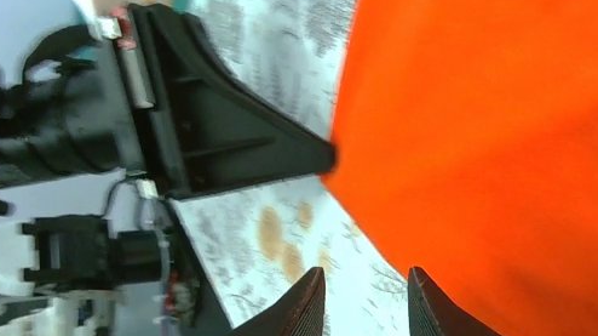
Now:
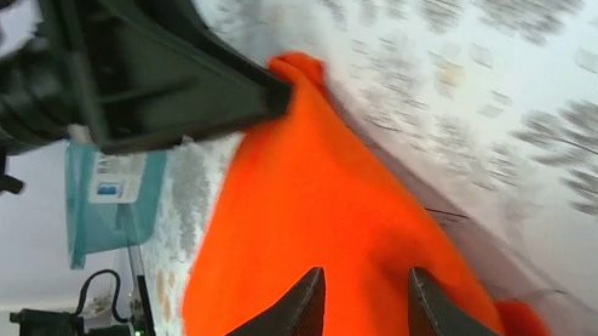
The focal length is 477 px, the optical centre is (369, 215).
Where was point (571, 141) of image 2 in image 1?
out of view
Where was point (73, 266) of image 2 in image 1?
hidden
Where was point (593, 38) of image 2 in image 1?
out of view
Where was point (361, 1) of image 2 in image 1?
out of view
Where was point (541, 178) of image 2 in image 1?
out of view
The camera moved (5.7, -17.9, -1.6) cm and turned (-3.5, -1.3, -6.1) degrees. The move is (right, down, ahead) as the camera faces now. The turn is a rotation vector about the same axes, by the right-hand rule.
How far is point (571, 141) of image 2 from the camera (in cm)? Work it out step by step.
In image 1: out of view, so can't triangulate
Depth: about 13.2 cm
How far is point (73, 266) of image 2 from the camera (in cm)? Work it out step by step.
In image 1: hidden, so can't triangulate
Depth: about 54.8 cm
